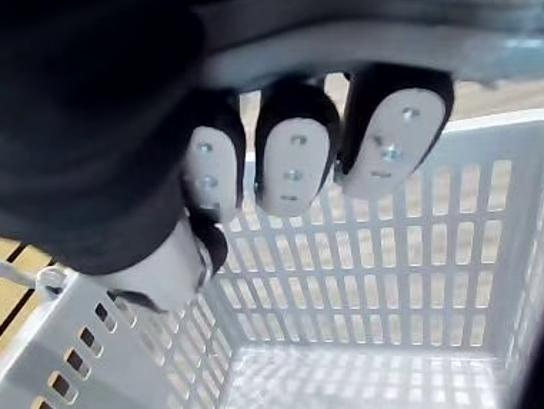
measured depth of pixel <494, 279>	29.6cm
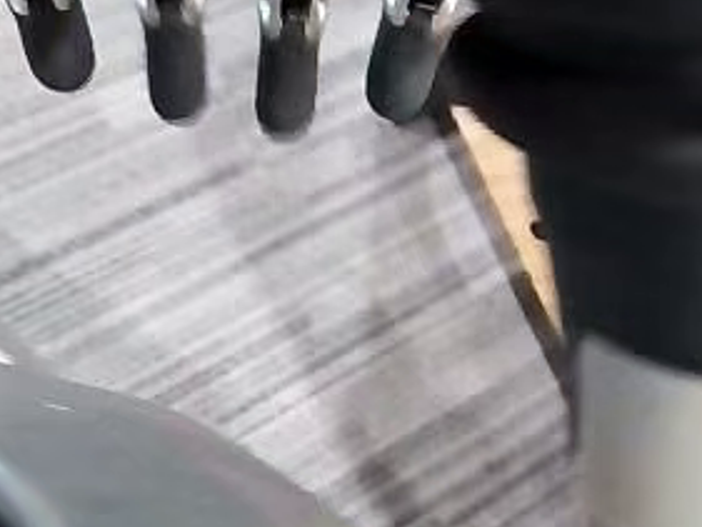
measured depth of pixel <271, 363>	65.1cm
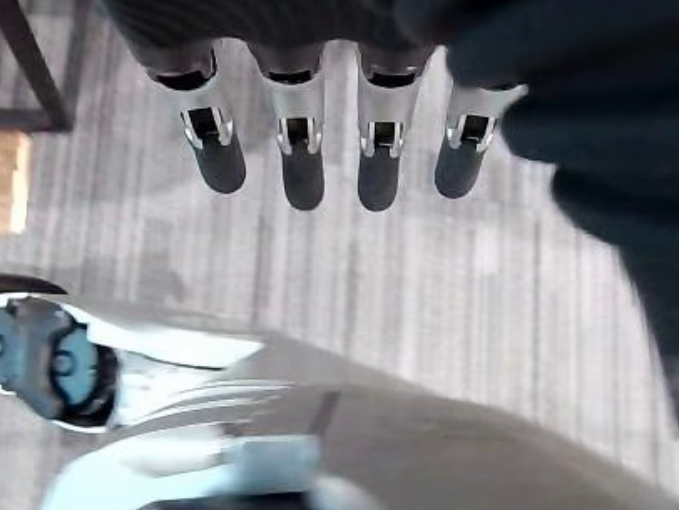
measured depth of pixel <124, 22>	8.7cm
